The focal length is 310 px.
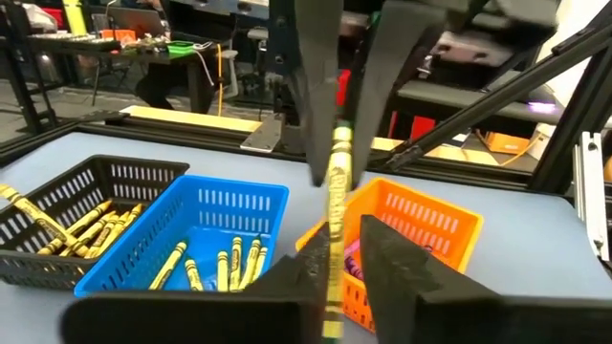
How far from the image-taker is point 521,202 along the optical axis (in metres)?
0.410

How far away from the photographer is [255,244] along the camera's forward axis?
30.1 centimetres

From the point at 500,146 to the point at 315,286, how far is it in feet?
9.804

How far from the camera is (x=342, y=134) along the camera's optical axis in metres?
0.128

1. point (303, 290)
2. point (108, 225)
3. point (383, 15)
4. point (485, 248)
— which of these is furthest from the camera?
point (485, 248)

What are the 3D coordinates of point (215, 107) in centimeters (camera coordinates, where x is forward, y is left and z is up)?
(236.5, 71.3, 51.8)

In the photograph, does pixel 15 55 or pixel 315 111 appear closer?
pixel 315 111

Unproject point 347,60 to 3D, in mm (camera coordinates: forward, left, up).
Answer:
(158, -20, 59)

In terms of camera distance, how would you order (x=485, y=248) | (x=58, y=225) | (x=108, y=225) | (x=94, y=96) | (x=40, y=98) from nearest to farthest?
(x=58, y=225)
(x=108, y=225)
(x=485, y=248)
(x=40, y=98)
(x=94, y=96)

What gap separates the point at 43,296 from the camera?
244 mm

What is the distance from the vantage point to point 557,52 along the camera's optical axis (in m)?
0.348

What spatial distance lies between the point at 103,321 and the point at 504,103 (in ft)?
1.458

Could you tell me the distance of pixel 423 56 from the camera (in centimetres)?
14.1

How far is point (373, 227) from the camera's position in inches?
3.55

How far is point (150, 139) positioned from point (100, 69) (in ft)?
11.905

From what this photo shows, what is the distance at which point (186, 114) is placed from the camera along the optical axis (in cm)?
64.0

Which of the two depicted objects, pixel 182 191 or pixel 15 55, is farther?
pixel 15 55

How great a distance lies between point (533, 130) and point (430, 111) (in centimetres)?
21.2

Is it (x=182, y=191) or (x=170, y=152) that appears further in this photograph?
(x=170, y=152)

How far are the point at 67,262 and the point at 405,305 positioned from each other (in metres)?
0.243

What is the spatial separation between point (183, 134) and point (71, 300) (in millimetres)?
315

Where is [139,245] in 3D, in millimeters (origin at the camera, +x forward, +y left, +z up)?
(244, 135, -56)

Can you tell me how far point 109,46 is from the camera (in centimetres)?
166.4
